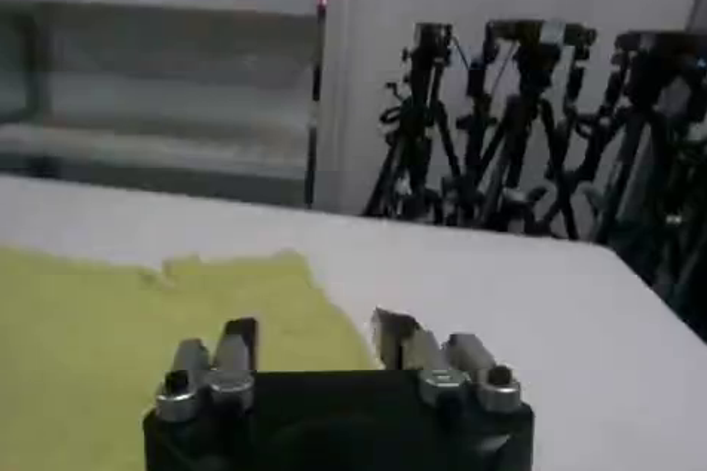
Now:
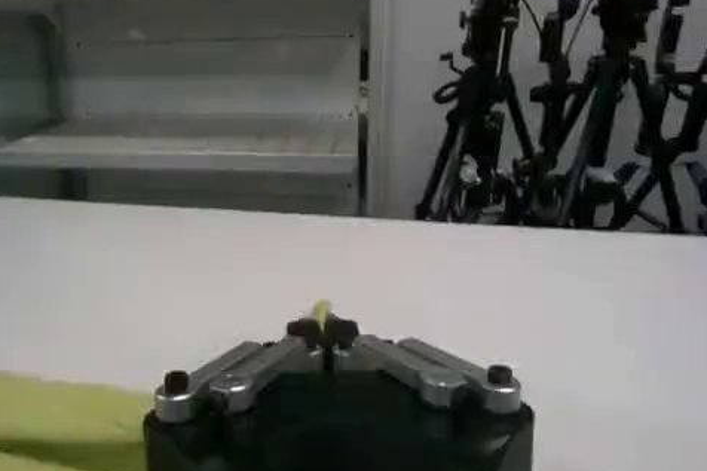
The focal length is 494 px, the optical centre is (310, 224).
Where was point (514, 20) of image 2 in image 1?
[443, 60]
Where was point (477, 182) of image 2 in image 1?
[409, 194]
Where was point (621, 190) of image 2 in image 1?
[531, 210]
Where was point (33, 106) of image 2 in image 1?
[14, 96]
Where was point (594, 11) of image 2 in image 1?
[514, 58]
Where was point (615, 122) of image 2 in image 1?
[527, 152]
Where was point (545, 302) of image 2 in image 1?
[415, 272]
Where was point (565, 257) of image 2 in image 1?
[439, 246]
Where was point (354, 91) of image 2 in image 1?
[307, 107]
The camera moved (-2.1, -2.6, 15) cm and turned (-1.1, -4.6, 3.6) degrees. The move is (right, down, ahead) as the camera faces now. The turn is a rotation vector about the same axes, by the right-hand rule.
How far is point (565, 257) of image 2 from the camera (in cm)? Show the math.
Match in image 1: (439, 246)
Lens distortion: small
Without the rotation = (439, 246) rotated by (1.1, 4.6, -3.6) degrees = (483, 227)
Parallax in x = 483 - 565 = -82 px
Pixels from centre = 483 - 310 = 173 px
Depth = (focal length * move right - pixels from centre * move ahead) / parallax = (494 * (-2.1) - 173 * 15) / (-82) = (-1037.4 - 2595) / (-82) = -3632.4 / (-82) = 44.3 cm
